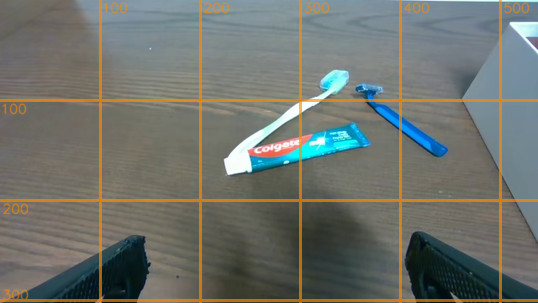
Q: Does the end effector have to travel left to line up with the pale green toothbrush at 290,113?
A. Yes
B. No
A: B
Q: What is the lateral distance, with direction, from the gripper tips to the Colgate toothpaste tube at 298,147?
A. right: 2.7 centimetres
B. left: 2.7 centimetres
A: A
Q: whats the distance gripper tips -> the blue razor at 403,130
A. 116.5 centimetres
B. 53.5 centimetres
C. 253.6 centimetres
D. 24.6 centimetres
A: D
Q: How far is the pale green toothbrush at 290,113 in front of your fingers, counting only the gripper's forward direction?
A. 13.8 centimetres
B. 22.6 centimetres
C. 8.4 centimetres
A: B
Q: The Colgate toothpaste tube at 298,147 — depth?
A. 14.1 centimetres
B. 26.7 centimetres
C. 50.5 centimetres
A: B
